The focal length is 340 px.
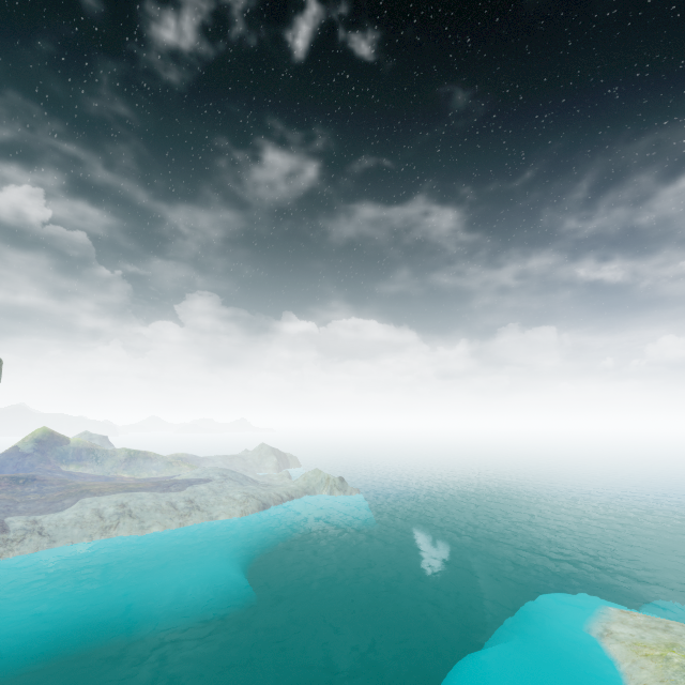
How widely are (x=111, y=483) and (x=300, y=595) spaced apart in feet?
99.3

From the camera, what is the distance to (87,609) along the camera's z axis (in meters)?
26.4

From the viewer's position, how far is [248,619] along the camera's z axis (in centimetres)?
3036

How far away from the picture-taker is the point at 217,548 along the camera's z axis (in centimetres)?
3681

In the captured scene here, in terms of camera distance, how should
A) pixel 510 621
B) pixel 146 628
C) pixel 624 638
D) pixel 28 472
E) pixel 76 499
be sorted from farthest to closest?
1. pixel 28 472
2. pixel 76 499
3. pixel 146 628
4. pixel 510 621
5. pixel 624 638

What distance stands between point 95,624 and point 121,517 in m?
13.7

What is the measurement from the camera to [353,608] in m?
40.6

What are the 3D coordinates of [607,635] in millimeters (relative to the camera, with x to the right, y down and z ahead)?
(15179, 16773, 19625)

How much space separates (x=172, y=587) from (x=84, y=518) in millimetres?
15420

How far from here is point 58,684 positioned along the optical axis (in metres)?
23.3

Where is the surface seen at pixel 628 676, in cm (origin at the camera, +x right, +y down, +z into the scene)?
(1371, 1602, 1641)

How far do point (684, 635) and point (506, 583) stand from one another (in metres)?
34.1

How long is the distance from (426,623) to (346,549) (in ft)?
55.2

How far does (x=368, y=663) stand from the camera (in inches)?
1236

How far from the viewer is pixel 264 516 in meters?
47.0

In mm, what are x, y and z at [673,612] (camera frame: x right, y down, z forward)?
(25661, 20935, 26531)

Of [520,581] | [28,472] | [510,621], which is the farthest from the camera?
[28,472]

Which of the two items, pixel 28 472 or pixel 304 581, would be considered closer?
pixel 304 581

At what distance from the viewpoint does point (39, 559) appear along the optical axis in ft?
103

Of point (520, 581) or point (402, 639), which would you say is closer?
point (402, 639)

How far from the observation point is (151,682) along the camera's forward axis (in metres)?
25.2

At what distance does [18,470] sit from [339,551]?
50905mm

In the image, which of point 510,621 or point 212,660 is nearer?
point 510,621
